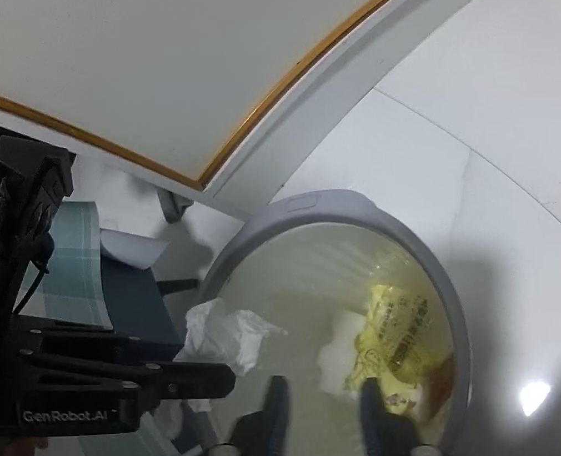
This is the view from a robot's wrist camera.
Input: Depth reading at the spot at (510, 76) (centimetres)?
Output: 36.1 cm.
Input: Determine whether the spot at (532, 420) is positioned farther from the camera than the spot at (457, 22). Return a boolean.
Output: False
Input: Along the viewing direction, how far away is the spot at (387, 101) (centimetres)?
Output: The spot at (387, 101) sits about 46.3 cm away.
Input: Along the viewing direction, how far away is the spot at (185, 69) (centimetres)?
Output: The spot at (185, 69) sits about 34.5 cm away.
Input: camera to the spot at (430, 184) distance pls
I need it in centimetres.
Output: Its depth is about 38.8 cm.
Input: What is the distance between the camera and the spot at (128, 311) (centimetres)?
Output: Roughly 39.1 cm.
